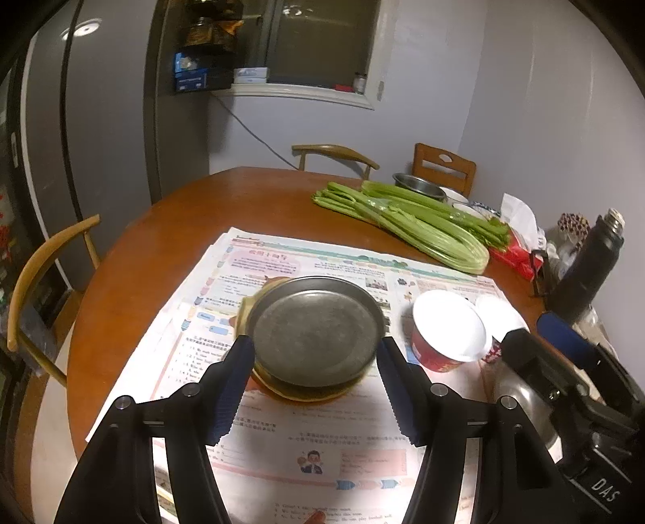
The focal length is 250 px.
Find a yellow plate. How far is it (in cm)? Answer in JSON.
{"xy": [298, 393], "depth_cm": 19.1}
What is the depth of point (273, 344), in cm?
24.3
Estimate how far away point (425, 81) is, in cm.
101.3
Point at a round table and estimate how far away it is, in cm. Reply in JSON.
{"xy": [161, 258], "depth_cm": 34.2}
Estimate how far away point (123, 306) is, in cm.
25.9
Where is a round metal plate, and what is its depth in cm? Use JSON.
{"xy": [315, 329], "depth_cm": 26.1}
